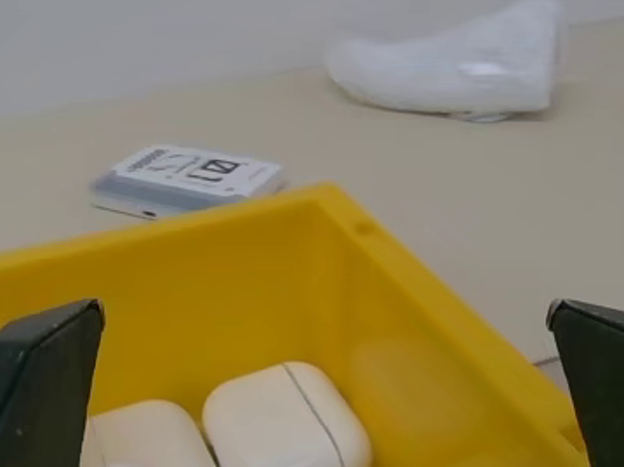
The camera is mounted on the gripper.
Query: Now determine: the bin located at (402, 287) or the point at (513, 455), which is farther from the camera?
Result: bin located at (402, 287)
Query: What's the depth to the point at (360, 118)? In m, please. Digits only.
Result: 0.501
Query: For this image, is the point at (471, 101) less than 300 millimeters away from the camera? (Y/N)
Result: N
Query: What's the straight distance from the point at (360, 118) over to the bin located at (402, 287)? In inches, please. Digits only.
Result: 13.3
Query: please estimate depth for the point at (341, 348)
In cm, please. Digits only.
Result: 22.0
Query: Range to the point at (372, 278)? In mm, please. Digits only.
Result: 194
